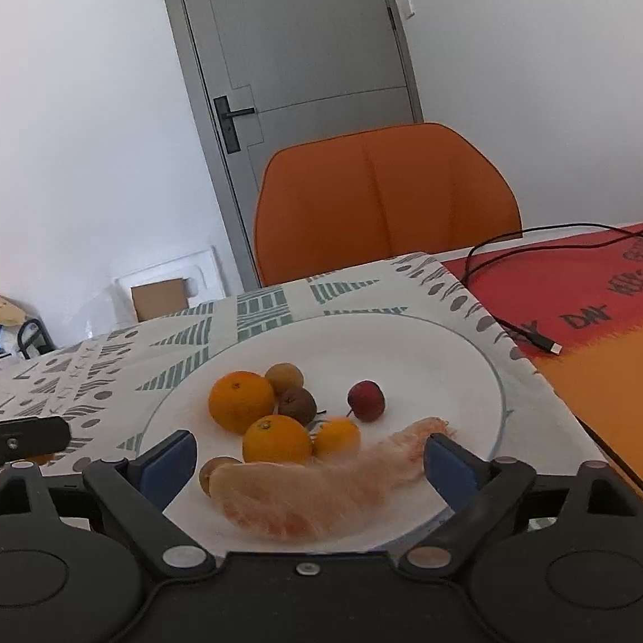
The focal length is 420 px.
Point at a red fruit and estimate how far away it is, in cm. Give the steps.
Position in the image: (366, 398)
Edge pixels: (356, 383), (377, 418)
Size in pixels = sqrt((377 - 356)^2 + (418 - 383)^2) = 41 px
Physical size ≈ 2.5 cm
Distance from the camera = focal length * physical size / size in pixels = 420 * 2.5 / 41 = 25.6 cm
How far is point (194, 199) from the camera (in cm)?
156.3
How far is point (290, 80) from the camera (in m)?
1.389
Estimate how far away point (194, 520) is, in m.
0.185
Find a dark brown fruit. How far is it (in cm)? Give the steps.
Position in the image: (297, 403)
Edge pixels: (280, 396), (316, 412)
Size in pixels = sqrt((316 - 280)^2 + (412 - 396)^2) = 39 px
Physical size ≈ 2.5 cm
Distance from the camera = focal length * physical size / size in pixels = 420 * 2.5 / 39 = 26.9 cm
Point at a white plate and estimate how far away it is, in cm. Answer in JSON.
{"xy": [428, 370], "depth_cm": 25.2}
